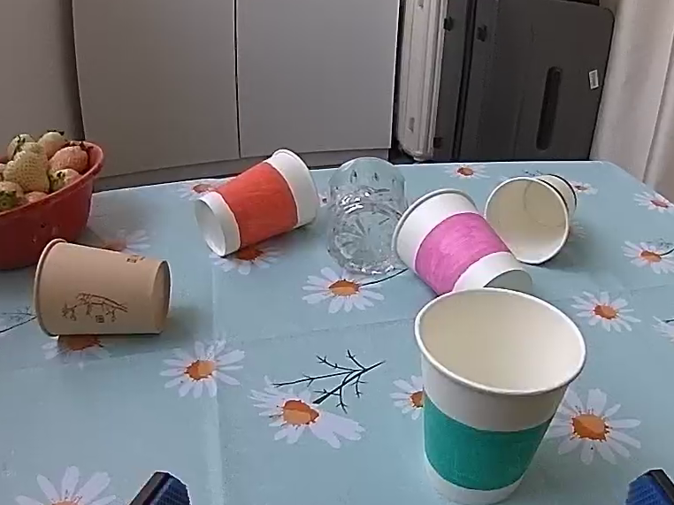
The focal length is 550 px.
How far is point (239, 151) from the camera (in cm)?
163.6
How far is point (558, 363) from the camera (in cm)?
24.5
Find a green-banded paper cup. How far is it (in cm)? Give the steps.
Pixel: (504, 355)
Endpoints: (495, 289), (512, 490)
Apparent size = √((512 − 495)² + (490 − 289)²) = 202 px
True size ≈ 10.1 cm
Distance from the camera = focal length × true size / apparent size = 550 × 10.1 / 202 = 27.5 cm
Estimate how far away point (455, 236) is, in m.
0.379
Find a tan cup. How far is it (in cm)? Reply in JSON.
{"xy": [87, 291], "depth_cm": 31.6}
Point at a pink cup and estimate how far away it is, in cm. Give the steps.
Pixel: (445, 240)
Endpoints: (426, 282), (493, 230)
Apparent size = √((493 − 426)² + (282 − 230)²) = 85 px
True size ≈ 6.1 cm
Distance from the camera = focal length × true size / apparent size = 550 × 6.1 / 85 = 39.5 cm
